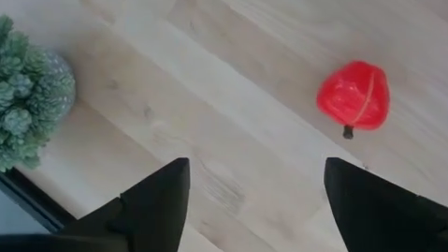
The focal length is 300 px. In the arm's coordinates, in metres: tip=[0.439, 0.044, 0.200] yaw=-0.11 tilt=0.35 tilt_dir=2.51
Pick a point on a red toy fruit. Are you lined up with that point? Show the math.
Red toy fruit: pixel (354, 96)
Going straight down, the gripper lands at: (304, 105)
Gap right in the image ≈ 0.042 m
Gap up in the image ≈ 0.016 m
Image right, in the arm's axes = (cos(yaw), sin(yaw)) = (cos(-0.11), sin(-0.11)) = (0.994, -0.110)
Image up, in the arm's axes = (-sin(yaw), cos(yaw)) = (0.110, 0.994)
Move = gap right × image right + gap up × image up = 0.042 × (0.994, -0.110) + 0.016 × (0.110, 0.994) = (0.044, 0.011) m
Target = tip + move = (0.439, 0.044) + (0.044, 0.011) = (0.483, 0.055) m
Length of the move = √(0.044² + 0.011²) = 0.045 m
Lined up (within 0.02 m)? 0.045 ≥ 0.02, so no
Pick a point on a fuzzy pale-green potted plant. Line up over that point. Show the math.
Fuzzy pale-green potted plant: pixel (2, 81)
Going straight down, the gripper lands at: (304, 105)
Gap right in the image ≈ -0.252 m
Gap up in the image ≈ 0.028 m
Image right, in the arm's axes = (cos(yaw), sin(yaw)) = (cos(-0.11), sin(-0.11)) = (0.994, -0.110)
Image up, in the arm's axes = (-sin(yaw), cos(yaw)) = (0.110, 0.994)
Move = gap right × image right + gap up × image up = -0.252 × (0.994, -0.110) + 0.028 × (0.110, 0.994) = (-0.247, 0.056) m
Target = tip + move = (0.439, 0.044) + (-0.247, 0.056) = (0.192, 0.100) m
Length of the move = √((-0.247)² + 0.056²) = 0.253 m
Lined up already (within 0.02 m)? 0.253 ≥ 0.02, so no
